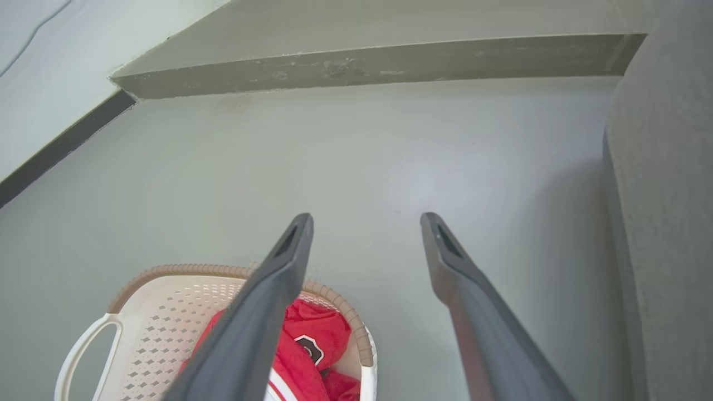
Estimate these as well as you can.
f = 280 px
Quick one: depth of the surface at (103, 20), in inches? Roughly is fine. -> Depth: 21 inches.
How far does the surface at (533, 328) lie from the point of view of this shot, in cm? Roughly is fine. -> The camera is 28 centimeters from the surface at (533, 328).
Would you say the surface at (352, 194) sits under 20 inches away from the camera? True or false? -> True
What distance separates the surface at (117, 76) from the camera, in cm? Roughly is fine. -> I'd estimate 61 centimeters.
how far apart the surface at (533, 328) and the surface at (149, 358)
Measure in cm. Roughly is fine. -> I get 42 centimeters.
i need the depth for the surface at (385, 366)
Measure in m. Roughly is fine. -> Somewhere near 0.30 meters.
